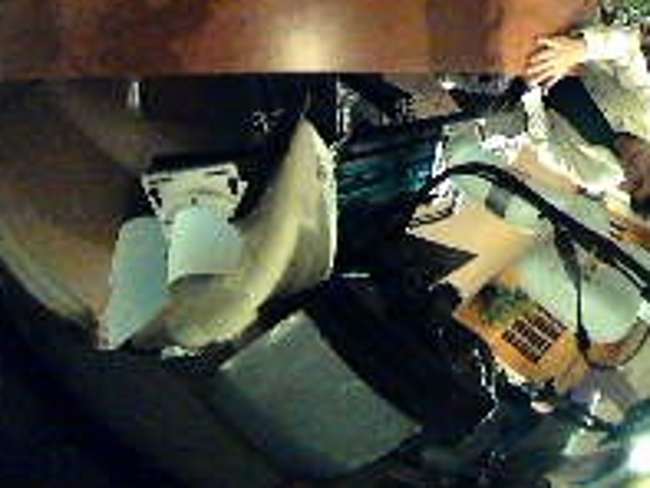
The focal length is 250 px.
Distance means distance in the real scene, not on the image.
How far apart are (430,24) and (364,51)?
0.315 feet

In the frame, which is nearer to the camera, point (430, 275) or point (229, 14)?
point (229, 14)

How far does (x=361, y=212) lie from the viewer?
466mm

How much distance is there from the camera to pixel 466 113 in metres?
0.395

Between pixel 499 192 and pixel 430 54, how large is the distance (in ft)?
0.843

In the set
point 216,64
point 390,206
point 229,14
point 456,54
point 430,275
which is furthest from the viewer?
point 390,206

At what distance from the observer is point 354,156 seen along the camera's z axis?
370 millimetres

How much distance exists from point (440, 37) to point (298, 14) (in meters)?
0.183

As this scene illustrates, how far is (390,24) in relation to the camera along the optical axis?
18.2cm

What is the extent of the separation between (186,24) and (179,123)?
84.4 cm

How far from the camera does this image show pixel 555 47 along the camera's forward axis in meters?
0.241

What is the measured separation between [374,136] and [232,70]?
9.29 inches

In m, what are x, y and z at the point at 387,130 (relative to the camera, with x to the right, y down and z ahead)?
(0.097, -0.174, 0.367)

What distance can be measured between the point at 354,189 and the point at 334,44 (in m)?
0.253

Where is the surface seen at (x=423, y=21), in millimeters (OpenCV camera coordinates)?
(103, -236, 184)

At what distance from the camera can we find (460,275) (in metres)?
3.183

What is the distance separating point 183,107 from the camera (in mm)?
803

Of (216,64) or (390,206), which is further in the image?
(390,206)

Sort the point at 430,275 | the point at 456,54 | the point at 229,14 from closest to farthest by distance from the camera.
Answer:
the point at 229,14, the point at 456,54, the point at 430,275

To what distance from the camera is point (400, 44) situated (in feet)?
0.664

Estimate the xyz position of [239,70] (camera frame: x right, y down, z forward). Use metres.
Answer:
(-0.088, -0.140, 0.192)

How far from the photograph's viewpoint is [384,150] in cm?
38.2
